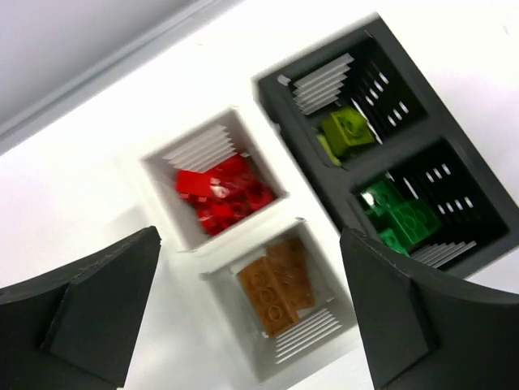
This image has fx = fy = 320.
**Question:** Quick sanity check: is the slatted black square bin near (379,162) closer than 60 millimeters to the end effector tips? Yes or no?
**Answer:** no

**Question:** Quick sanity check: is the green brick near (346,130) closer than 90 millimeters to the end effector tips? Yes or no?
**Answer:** no

